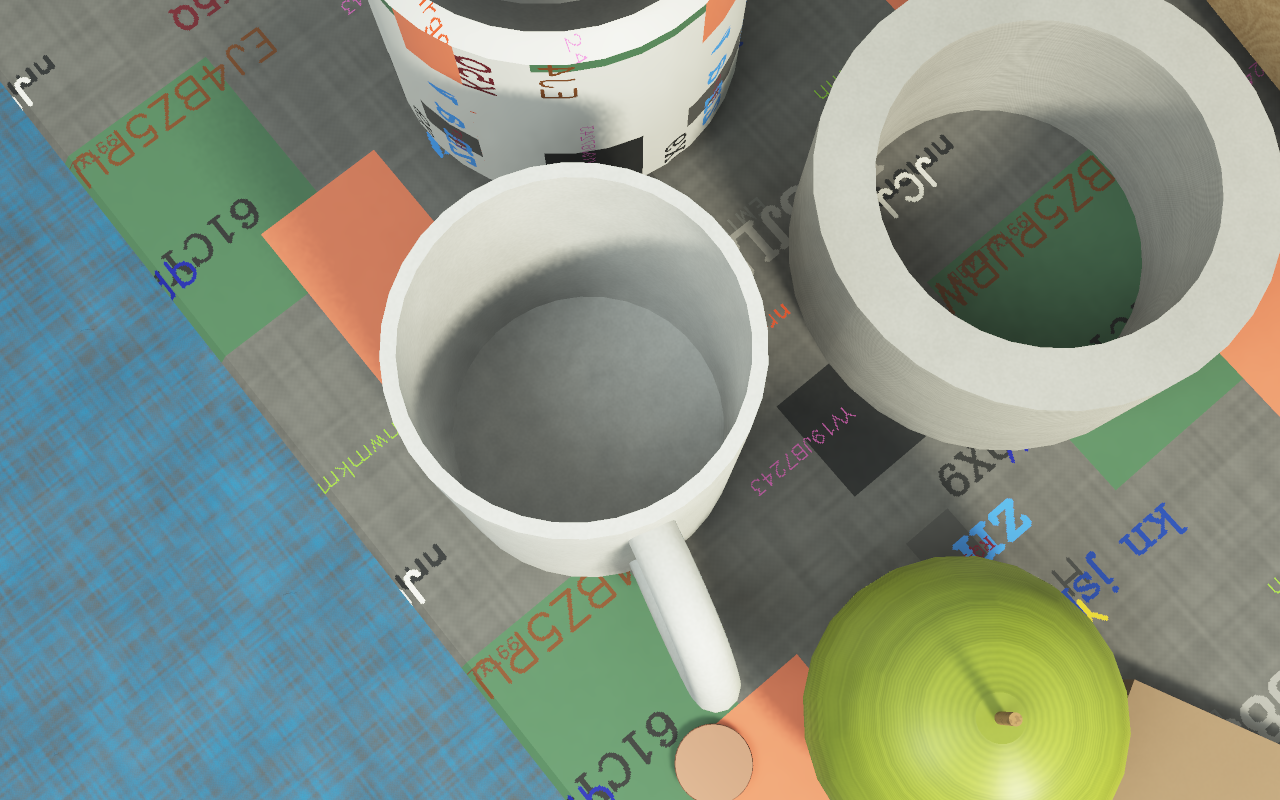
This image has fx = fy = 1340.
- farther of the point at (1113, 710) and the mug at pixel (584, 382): mug at pixel (584, 382)
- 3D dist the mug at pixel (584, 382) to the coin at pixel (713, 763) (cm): 10
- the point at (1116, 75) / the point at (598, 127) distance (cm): 12
